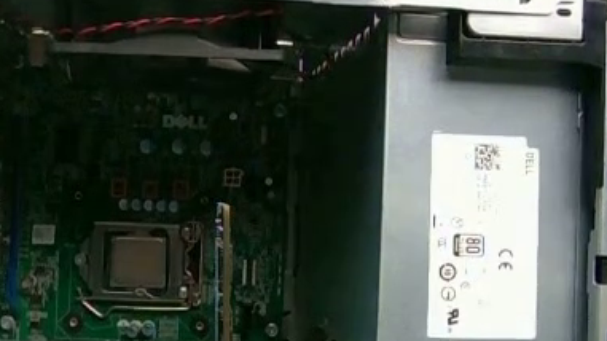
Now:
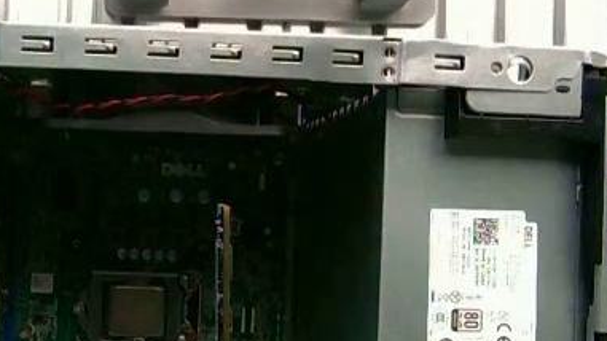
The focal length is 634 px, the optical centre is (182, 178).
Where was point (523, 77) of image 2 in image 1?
[524, 0]
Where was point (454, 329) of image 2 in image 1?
[456, 254]
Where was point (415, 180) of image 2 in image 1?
[416, 106]
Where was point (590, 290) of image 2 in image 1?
[591, 215]
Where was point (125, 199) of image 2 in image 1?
[126, 151]
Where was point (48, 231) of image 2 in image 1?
[50, 183]
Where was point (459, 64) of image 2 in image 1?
out of view
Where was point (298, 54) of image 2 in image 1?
out of view
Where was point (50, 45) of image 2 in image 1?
out of view
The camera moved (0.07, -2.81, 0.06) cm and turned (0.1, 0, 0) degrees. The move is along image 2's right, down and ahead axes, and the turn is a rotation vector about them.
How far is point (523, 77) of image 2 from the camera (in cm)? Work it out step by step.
In image 1: (524, 0)
Lens distortion: small
Corrected for the turn = (524, 0) rotated by (-0.1, 0, 0) degrees = (524, 1)
Shift in y = 1 - 77 = -76 px
Pixels from centre = 1 - 178 = -177 px
Depth = (focal length * move down - pixels from centre * move ahead) / shift = (634 * (-2.81) - (-177) * 0.06) / (-76) = (-1781.54 - (-10.62)) / (-76) = -1770.92 / (-76) = 23.3 cm
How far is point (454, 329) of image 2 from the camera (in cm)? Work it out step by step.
In image 1: (456, 254)
Lens distortion: small
Corrected for the turn = (456, 254) rotated by (-0.1, 0, 0) degrees = (456, 255)
Shift in y = 255 - 329 = -74 px
Pixels from centre = 255 - 178 = 77 px
Depth = (focal length * move down - pixels from centre * move ahead) / shift = (634 * (-2.81) - 77 * 0.06) / (-74) = (-1781.54 - 4.62) / (-74) = -1786.16 / (-74) = 24.1 cm
